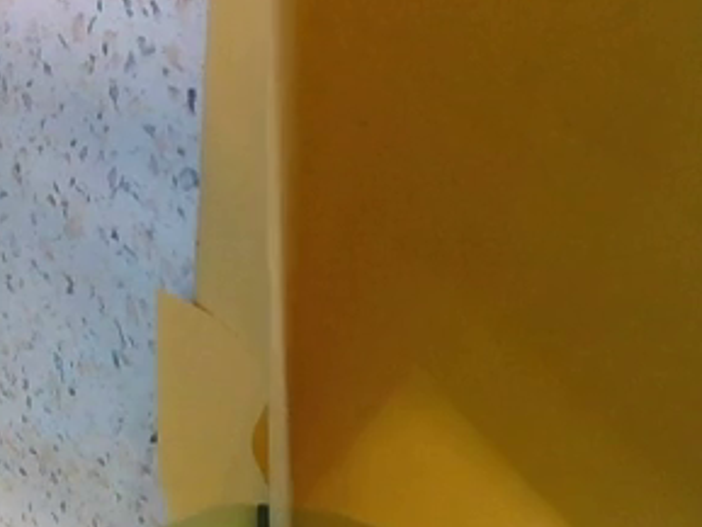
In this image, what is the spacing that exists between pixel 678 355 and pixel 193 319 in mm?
78

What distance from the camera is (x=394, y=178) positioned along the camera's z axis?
9.8 cm

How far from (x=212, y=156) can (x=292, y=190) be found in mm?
34

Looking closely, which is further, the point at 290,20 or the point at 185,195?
the point at 185,195

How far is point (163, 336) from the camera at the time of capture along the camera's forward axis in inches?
6.03

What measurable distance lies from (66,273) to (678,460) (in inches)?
4.58

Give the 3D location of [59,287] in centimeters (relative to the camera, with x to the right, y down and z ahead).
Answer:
(-5.4, 0.5, 17.4)

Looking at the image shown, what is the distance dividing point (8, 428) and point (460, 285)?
0.138 meters

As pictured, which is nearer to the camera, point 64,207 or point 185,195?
point 185,195

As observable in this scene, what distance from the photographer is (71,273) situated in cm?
17.0

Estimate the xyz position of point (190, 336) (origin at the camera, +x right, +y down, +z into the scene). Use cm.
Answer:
(-2.5, 1.1, 14.7)

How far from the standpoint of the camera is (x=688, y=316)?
0.285 feet

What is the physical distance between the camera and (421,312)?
0.328 ft

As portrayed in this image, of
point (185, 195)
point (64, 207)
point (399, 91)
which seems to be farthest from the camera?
point (64, 207)

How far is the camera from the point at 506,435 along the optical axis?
0.324 ft

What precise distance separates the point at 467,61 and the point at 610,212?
0.063 ft

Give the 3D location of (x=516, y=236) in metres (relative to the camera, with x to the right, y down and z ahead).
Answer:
(0.016, -0.003, 0.093)

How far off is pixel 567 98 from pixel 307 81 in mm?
28

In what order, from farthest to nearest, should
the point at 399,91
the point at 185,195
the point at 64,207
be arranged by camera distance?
the point at 64,207, the point at 185,195, the point at 399,91

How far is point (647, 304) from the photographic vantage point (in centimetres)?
8.8

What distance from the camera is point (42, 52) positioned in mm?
162

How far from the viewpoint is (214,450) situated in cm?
14.6
